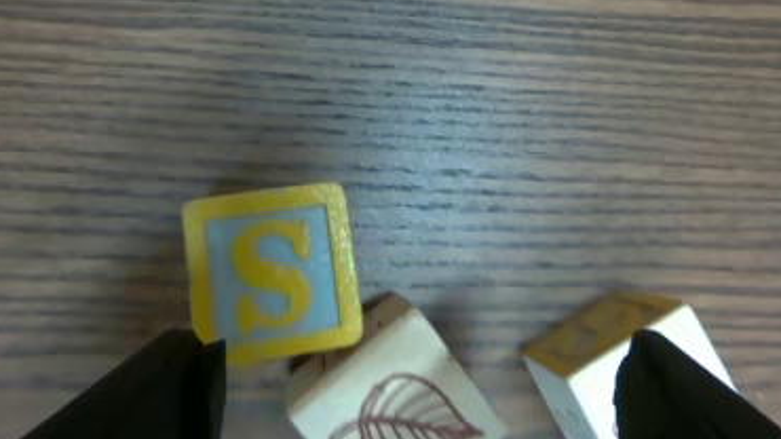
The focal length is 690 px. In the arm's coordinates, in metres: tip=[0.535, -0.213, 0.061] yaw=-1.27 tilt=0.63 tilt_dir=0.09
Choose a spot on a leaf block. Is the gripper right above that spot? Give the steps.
Leaf block: at (393, 421)
Going straight down, the gripper lands at: (367, 340)
Gap right in the image ~ 0.005 m
Gap up in the image ~ -0.015 m
Image right, in the arm's axes = (cos(yaw), sin(yaw)) = (cos(-1.27), sin(-1.27)) = (0.296, -0.955)
Image up, in the arm's axes = (-sin(yaw), cos(yaw)) = (0.955, 0.296)
Move = gap right * image right + gap up * image up = 0.005 * (0.296, -0.955) + (-0.015) * (0.955, 0.296) = (-0.013, -0.009) m
New position = tip + move = (0.535, -0.213) + (-0.013, -0.009) = (0.522, -0.222) m
Length of the move = sqrt((-0.013)**2 + (-0.009)**2) = 0.016 m
Lined up (within 0.02 m)? 0.016 < 0.02, so yes
